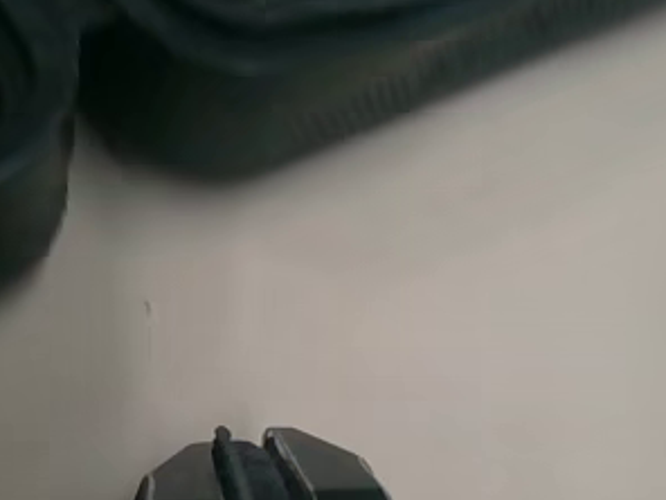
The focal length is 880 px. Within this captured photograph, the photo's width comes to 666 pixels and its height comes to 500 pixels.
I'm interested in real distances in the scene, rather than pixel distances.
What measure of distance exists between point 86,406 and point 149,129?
0.036 m

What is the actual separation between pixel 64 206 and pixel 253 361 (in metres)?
0.030

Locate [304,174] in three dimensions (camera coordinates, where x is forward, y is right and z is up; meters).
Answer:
(0.124, -0.004, 0.010)

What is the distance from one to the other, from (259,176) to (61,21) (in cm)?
3.3

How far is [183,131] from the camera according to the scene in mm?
112

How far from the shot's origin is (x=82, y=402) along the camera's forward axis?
0.100 meters

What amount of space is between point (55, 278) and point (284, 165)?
35mm

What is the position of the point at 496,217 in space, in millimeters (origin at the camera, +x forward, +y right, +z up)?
(128, 22, 4)

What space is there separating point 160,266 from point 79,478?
0.030m

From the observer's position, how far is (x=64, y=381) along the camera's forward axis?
0.332 feet

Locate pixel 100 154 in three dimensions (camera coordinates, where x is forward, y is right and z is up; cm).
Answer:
(11.8, -3.1, 1.3)

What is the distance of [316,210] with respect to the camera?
0.122 metres

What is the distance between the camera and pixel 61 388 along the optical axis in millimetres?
101

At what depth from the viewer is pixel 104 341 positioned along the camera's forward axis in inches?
4.14

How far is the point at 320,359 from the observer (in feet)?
0.364

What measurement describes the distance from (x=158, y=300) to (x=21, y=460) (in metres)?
0.026

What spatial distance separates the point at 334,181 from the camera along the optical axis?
0.409ft

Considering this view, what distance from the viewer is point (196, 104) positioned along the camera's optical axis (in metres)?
0.108
